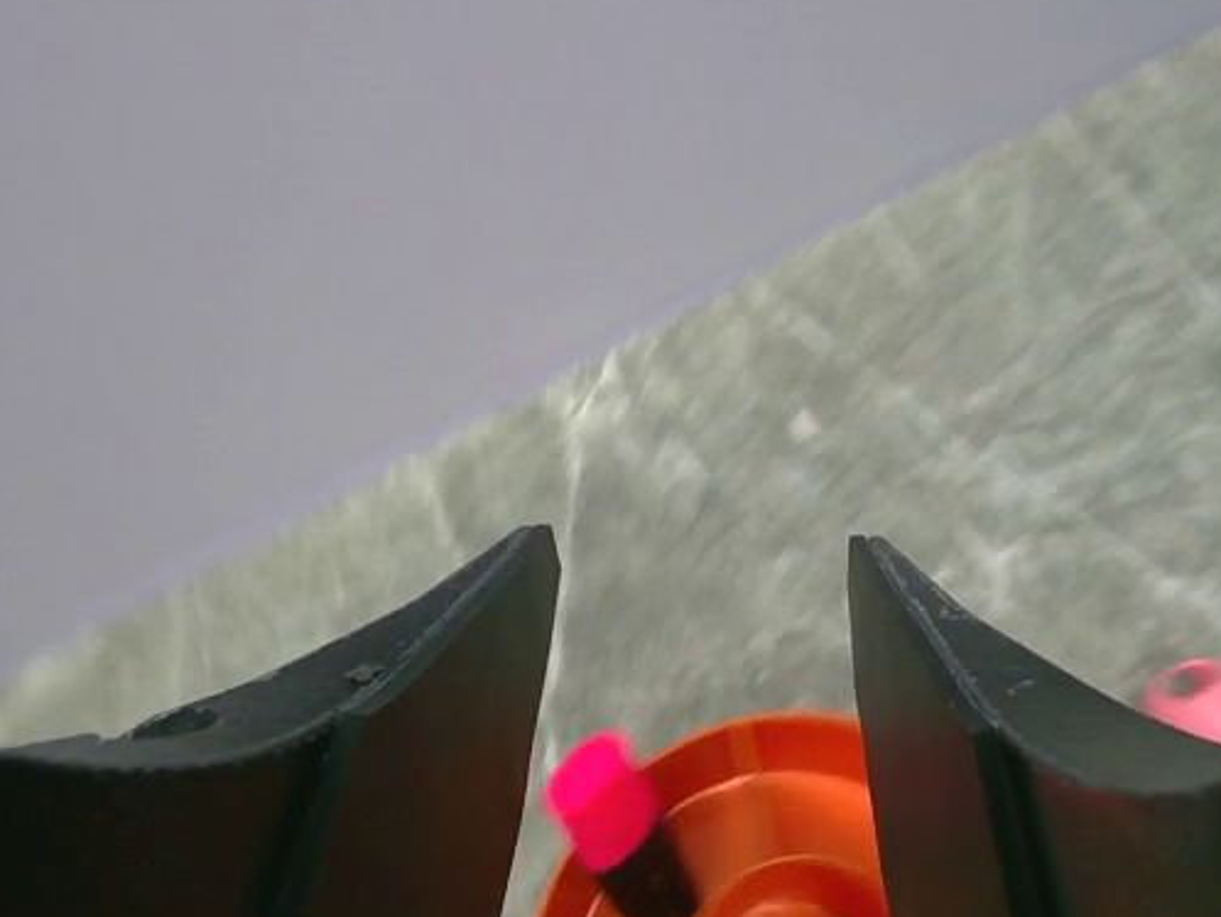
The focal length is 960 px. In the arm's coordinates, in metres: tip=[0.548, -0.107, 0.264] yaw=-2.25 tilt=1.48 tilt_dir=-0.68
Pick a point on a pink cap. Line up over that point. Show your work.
Pink cap: pixel (604, 802)
Going straight down, the gripper lands at: (693, 814)
Offset right in the picture ≈ -0.024 m
Offset up in the picture ≈ -0.007 m
Picture right, in the arm's axes = (cos(yaw), sin(yaw)) = (cos(-2.25), sin(-2.25)) = (-0.628, -0.778)
Picture up, in the arm's axes = (-sin(yaw), cos(yaw)) = (0.778, -0.628)
Move = offset right · picture right + offset up · picture up = -0.024 · (-0.628, -0.778) + (-0.007) · (0.778, -0.628) = (0.010, 0.023) m
New position = tip + move = (0.548, -0.107) + (0.010, 0.023) = (0.558, -0.084) m
Length of the move = √(0.010² + 0.023²) = 0.025 m
Already lined up (within 0.02 m)? 0.025 ≥ 0.02, so no
